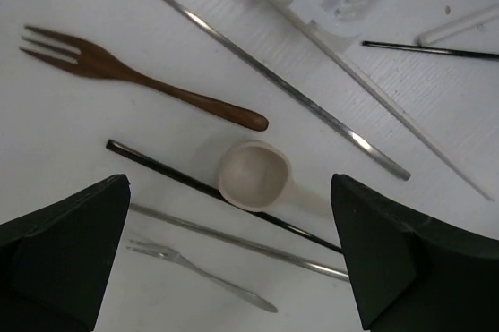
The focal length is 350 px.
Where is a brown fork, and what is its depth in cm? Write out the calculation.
Location: (132, 76)
Opposite edges: (28, 38), (267, 125)
Size in pixels = sqrt((267 - 28)**2 + (125 - 38)**2) = 254 px
True size ~ 16.5 cm
Distance from the camera = focal length * true size / size in pixels = 350 * 16.5 / 254 = 22.7 cm
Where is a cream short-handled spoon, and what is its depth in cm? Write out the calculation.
Location: (255, 174)
Opposite edges: (274, 205), (276, 148)
Size in pixels = sqrt((276 - 274)**2 + (205 - 148)**2) = 57 px
True size ~ 4.1 cm
Distance from the camera = focal length * true size / size in pixels = 350 * 4.1 / 57 = 25.2 cm
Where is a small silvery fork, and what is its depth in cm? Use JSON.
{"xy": [202, 268], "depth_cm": 26.6}
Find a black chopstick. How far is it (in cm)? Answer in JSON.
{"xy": [157, 166], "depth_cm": 24.5}
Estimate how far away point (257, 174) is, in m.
0.247
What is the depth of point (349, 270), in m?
0.125
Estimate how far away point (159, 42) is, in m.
0.230
